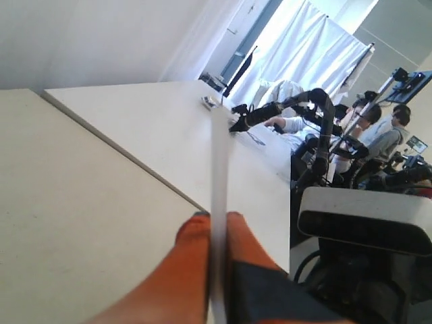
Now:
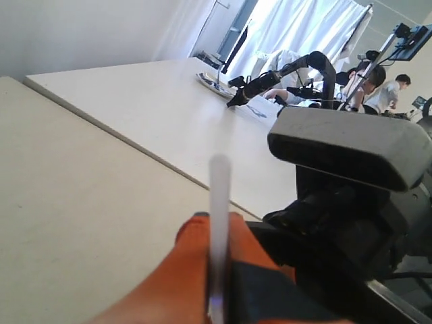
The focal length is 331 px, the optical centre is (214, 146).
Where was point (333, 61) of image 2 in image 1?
[332, 95]
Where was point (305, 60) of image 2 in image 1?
[307, 95]
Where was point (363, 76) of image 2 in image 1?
[361, 115]
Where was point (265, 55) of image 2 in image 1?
[267, 83]
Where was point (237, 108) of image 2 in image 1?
[238, 134]
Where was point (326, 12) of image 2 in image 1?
[329, 47]
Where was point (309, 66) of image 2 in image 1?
[310, 100]
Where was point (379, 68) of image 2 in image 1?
[376, 108]
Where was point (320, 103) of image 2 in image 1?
[317, 136]
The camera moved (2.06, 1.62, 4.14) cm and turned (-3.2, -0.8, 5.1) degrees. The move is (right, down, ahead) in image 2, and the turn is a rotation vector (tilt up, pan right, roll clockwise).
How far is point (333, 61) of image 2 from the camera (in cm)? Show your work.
Match in image 1: (332, 95)
Lens distortion: small
Corrected for the turn = (332, 95) rotated by (3.2, 0.8, -5.1) degrees = (333, 65)
Disparity in y = 65 − 61 = 4 px, too small to triangulate
Depth ≈ 337.9 cm
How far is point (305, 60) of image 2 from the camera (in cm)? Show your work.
Match in image 1: (307, 95)
Lens distortion: small
Corrected for the turn = (307, 95) rotated by (3.2, 0.8, -5.1) degrees = (307, 67)
Disparity in y = 67 − 60 = 7 px, too small to triangulate
Depth ≈ 125.7 cm
